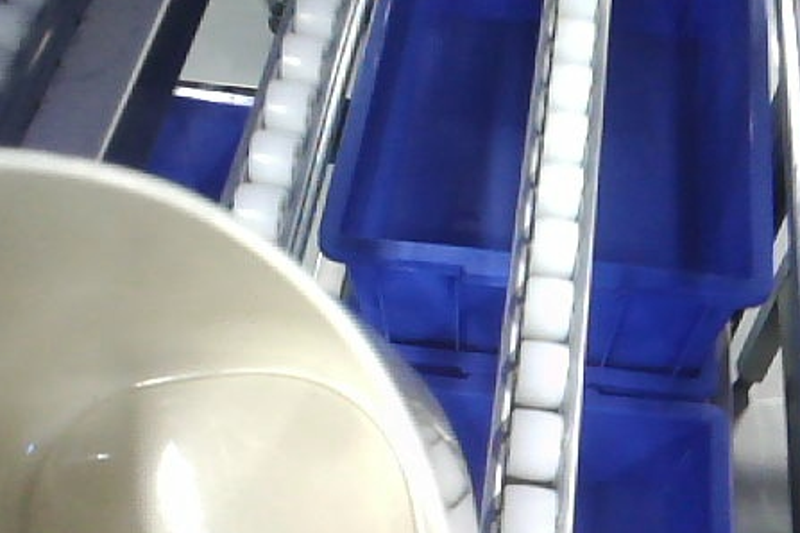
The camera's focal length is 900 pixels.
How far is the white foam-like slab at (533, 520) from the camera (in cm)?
36.7
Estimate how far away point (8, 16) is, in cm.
45.8
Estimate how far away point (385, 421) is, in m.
0.105
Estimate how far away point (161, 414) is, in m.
0.175
